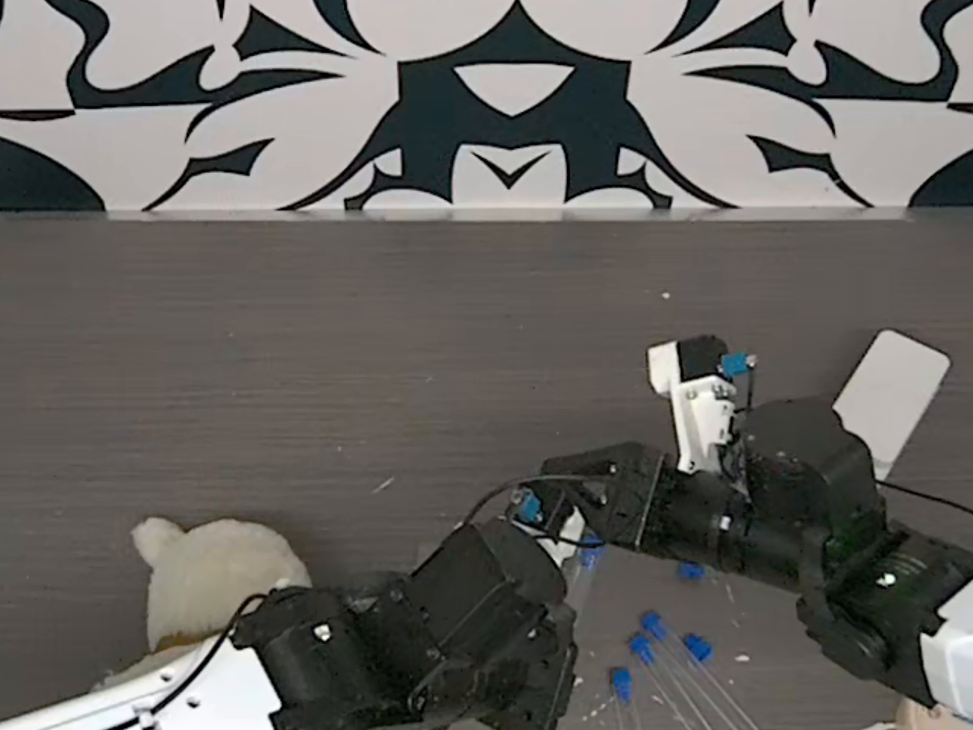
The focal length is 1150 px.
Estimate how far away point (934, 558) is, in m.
0.631
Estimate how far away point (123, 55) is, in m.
1.122
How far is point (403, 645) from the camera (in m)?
0.579
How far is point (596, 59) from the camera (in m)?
1.126
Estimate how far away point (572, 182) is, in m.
1.244
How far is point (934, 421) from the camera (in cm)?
106.7
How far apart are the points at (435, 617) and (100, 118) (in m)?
0.788
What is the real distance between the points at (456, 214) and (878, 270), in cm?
46.6
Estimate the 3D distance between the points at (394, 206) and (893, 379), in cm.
54.6
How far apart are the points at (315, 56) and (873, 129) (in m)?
0.577
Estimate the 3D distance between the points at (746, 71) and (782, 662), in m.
0.562
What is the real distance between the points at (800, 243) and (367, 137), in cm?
47.8
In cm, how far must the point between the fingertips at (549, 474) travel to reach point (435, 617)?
24.2
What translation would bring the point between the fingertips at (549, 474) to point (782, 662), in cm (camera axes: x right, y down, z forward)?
19.4, 16.4, 11.5
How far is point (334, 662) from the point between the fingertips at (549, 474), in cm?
28.5
